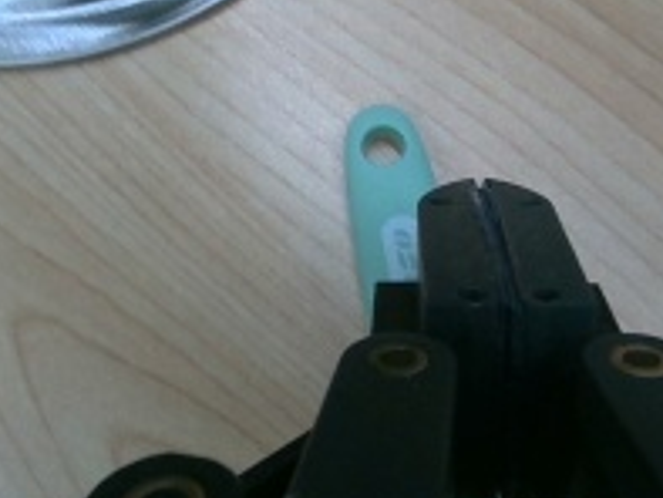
What distance is the surface at x=213, y=193 from the camera at? I need it in inches. Digits only.
Answer:
5.5
Looking at this photo, what's the depth of the surface at x=641, y=143? I need it in inches. Digits only.
Answer:
5.3
The surface at x=466, y=55 is how far from the camera? I need it in inches. Digits only.
Answer:
5.5
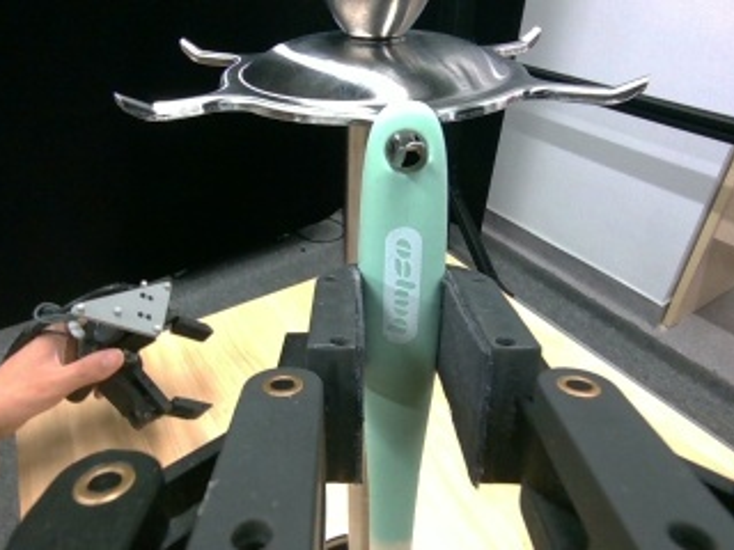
What distance is the surface at x=283, y=134 from the camera at? I need it in inches. Digits only.
Answer:
63.9
Looking at this photo, what's the depth of the surface at x=60, y=271? I need it in inches. Digits only.
Answer:
55.2
The surface at x=478, y=344 is how far from the camera? I need it in inches. Digits only.
Answer:
3.1
